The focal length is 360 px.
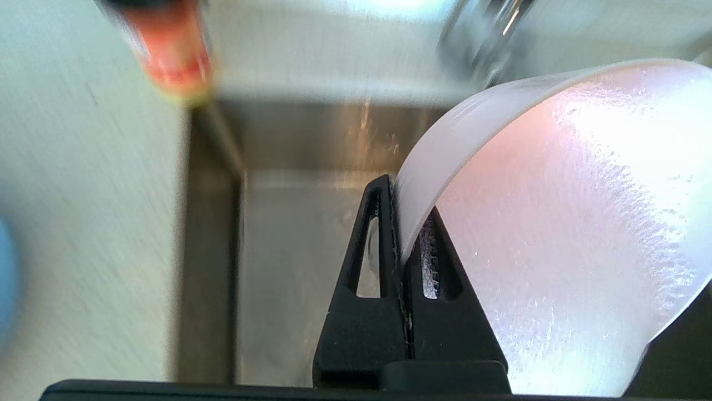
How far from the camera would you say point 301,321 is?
18.70 inches

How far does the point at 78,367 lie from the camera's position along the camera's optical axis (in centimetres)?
24.5

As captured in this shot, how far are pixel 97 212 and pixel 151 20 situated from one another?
14.3cm

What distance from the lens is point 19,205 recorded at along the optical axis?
0.853ft

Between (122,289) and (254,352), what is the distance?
238 mm

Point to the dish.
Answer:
(567, 223)

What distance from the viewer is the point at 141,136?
29.1 centimetres

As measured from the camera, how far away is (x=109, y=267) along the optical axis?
260mm

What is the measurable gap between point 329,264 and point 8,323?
32.4 cm

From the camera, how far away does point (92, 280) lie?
0.836 ft

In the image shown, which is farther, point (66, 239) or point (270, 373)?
point (270, 373)

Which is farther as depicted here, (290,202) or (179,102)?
(290,202)

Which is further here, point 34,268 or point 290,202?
point 290,202

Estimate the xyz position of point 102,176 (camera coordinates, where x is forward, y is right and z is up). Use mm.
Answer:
(275, -196, 22)

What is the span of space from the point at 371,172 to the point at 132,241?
0.319 m

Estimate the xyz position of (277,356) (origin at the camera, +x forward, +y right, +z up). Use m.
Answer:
(0.461, -0.104, -0.194)

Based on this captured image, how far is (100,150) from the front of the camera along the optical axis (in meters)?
0.281

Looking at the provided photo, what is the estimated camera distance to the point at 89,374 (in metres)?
0.248
